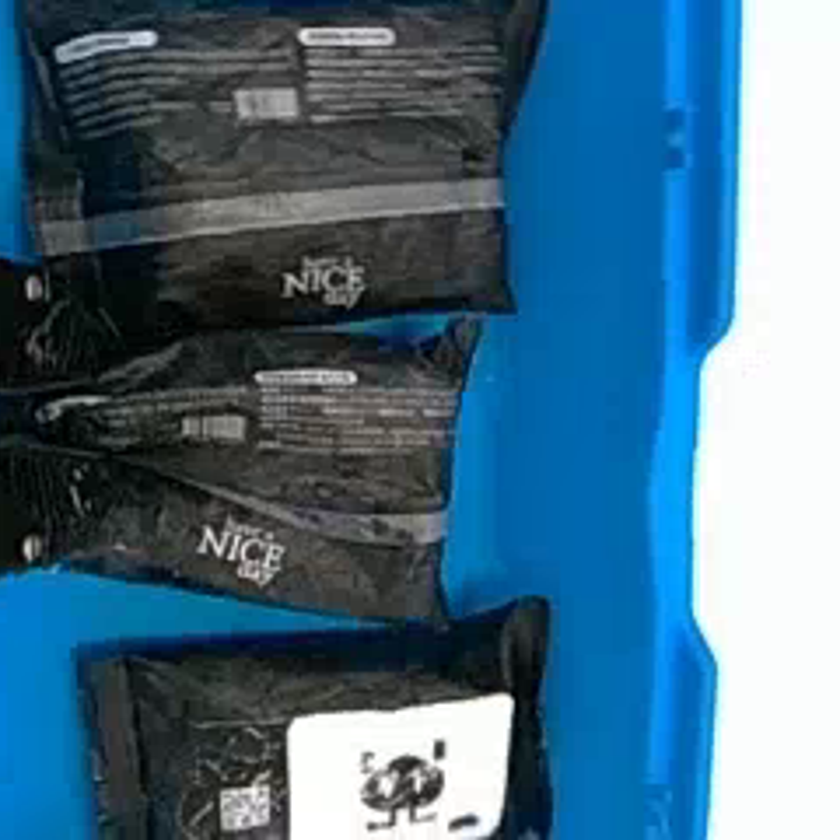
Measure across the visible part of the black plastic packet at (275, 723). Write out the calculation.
Physical size: about 13.5 cm
Endpoints: (89, 727), (541, 719)
Apparent size = sqrt((541 - 89)^2 + (727 - 719)^2) = 452 px
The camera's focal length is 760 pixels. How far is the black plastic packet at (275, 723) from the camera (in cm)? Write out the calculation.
Distance from the camera = focal length * physical size / apparent size = 760 * 13.5 / 452 = 22.7 cm
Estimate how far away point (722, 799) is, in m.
0.331
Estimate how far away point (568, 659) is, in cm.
23.4
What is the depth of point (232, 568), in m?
0.178
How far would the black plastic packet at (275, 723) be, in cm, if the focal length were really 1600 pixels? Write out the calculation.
Distance from the camera = focal length * physical size / apparent size = 1600 * 13.5 / 452 = 47.8 cm
